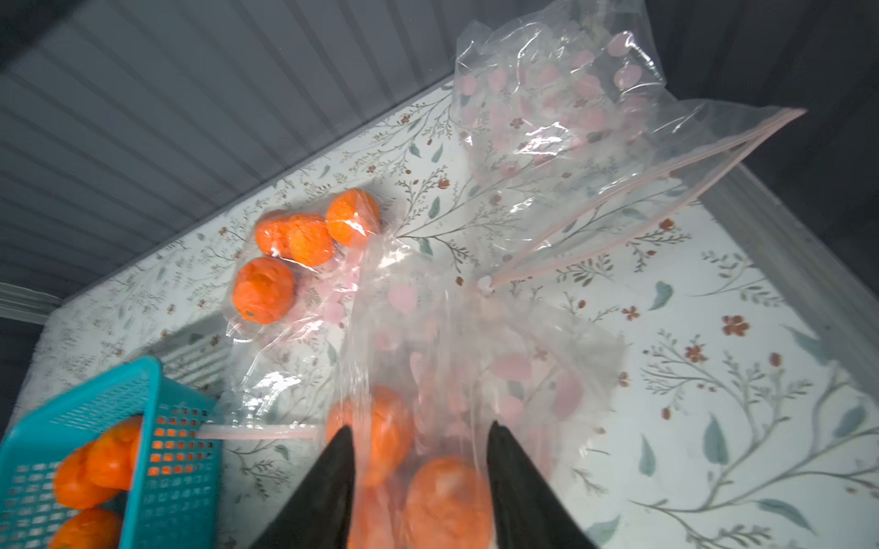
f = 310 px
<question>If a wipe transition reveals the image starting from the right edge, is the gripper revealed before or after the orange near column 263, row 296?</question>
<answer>before</answer>
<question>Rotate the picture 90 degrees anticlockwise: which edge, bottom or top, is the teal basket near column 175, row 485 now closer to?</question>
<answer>bottom</answer>
